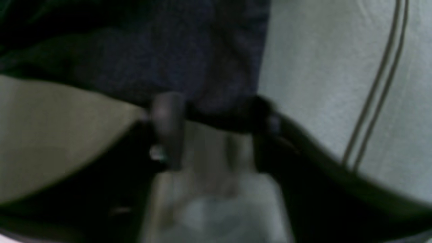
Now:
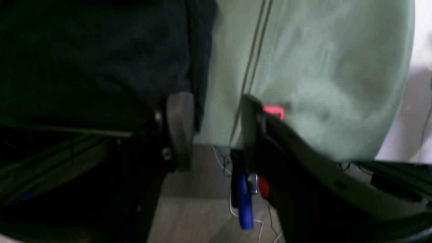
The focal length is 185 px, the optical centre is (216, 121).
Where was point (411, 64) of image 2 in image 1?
out of view
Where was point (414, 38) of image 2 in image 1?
out of view
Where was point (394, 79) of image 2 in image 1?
out of view
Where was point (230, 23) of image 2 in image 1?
[278, 222]
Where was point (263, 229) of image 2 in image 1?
out of view
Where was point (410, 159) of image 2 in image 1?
out of view
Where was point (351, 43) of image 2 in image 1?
out of view
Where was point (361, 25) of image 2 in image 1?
out of view
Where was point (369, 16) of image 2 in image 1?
out of view
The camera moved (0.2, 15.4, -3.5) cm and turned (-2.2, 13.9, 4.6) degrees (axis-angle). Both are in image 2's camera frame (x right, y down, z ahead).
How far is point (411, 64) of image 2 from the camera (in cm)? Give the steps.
Same point in image 1: out of view, so can't triangulate
Depth by eye ~ 21.4 cm
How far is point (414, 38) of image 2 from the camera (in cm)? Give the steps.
Same point in image 1: out of view, so can't triangulate
Depth by eye ~ 21.0 cm
